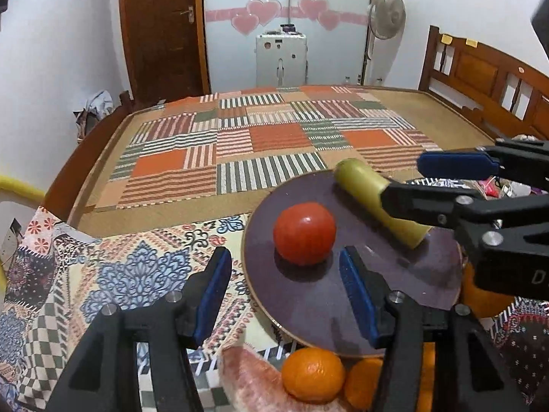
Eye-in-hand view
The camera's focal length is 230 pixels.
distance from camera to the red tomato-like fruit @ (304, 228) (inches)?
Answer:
6.2 inches
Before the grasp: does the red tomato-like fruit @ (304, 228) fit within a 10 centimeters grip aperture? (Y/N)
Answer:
Y
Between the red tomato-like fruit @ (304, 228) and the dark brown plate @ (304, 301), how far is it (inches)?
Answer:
2.1 inches
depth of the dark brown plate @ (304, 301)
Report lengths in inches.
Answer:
6.2 inches
